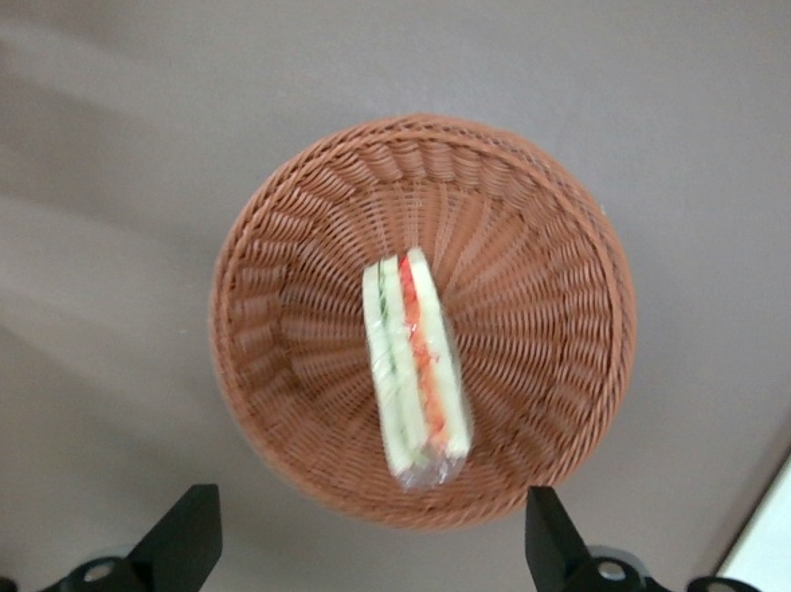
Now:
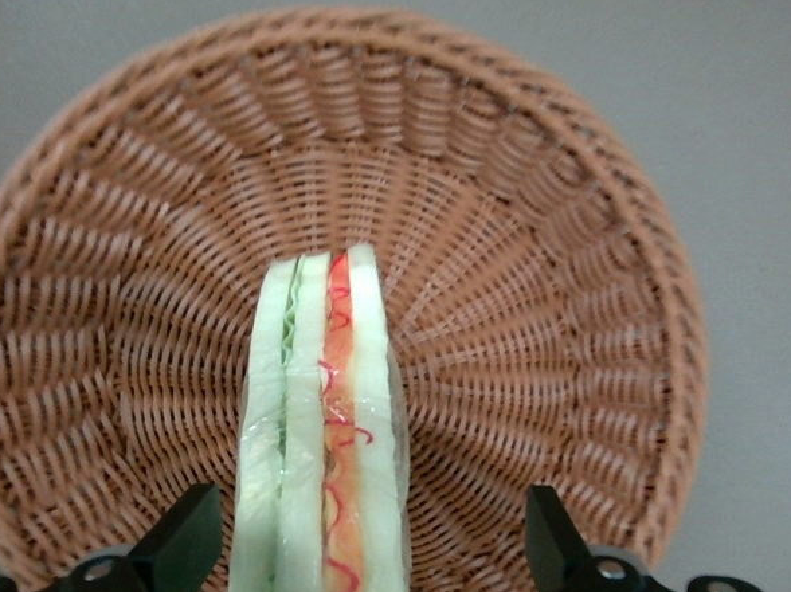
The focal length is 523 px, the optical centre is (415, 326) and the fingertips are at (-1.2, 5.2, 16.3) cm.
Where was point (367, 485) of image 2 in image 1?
[439, 383]
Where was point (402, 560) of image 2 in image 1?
[464, 416]
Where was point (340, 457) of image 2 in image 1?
[423, 371]
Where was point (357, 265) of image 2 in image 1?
[415, 262]
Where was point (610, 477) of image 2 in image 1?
[589, 360]
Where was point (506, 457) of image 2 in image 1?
[526, 357]
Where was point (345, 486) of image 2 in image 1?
[428, 385]
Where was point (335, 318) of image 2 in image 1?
[407, 297]
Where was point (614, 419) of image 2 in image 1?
[588, 324]
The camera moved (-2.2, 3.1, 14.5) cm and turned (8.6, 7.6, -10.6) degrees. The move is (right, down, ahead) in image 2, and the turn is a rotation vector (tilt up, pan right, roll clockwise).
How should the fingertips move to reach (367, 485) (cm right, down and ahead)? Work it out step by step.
In image 1: (439, 383)
Lens distortion: small
Without the rotation = (439, 383) rotated by (-8.6, -7.6, 10.6) degrees = (351, 462)
Parallax in y = 462 − 485 = -23 px
Pixels from centre = 462 − 326 = 136 px
Depth = (focal length × move down − pixels from centre × move ahead) ÷ parallax = (523 × 3.1 − 136 × 14.5) ÷ (-23) = (1621.3 − 1972) ÷ (-23) = -350.7 ÷ (-23) = 15.2 cm
Right of the camera = (x − centre x) × depth ÷ focal length = (367 − 415) × 15.2 ÷ 523 = -1.4 cm
Down from the camera = (y − centre y) × depth ÷ focal length = (485 − 326) × 15.2 ÷ 523 = 4.6 cm
Offset = (right, down, depth) − fingertips = (-1.4, 4.6, 15.2) − (-1.2, 5.2, 16.3) = (-0.2, -0.6, -1.1) cm
Between the fingers? yes
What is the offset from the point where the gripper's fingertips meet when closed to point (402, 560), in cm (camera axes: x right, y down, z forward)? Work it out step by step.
In image 1: (464, 416)
Lens distortion: small
Without the rotation = (464, 416) rotated by (-8.6, -7.6, 10.6) degrees = (370, 500)
Parallax in y = 500 − 560 = -60 px
Pixels from centre = 500 − 326 = 174 px
Depth = (focal length × move down − pixels from centre × move ahead) ÷ parallax = (523 × 3.1 − 174 × 14.5) ÷ (-60) = (1621.3 − 2523) ÷ (-60) = -901.7 ÷ (-60) = 15.0 cm
Right of the camera = (x − centre x) × depth ÷ focal length = (402 − 415) × 15.0 ÷ 523 = -0.4 cm
Down from the camera = (y − centre y) × depth ÷ focal length = (560 − 326) × 15.0 ÷ 523 = 6.7 cm
Offset = (right, down, depth) − fingertips = (-0.4, 6.7, 15.0) − (-1.2, 5.2, 16.3) = (0.8, 1.5, -1.3) cm
Between the fingers? maybe
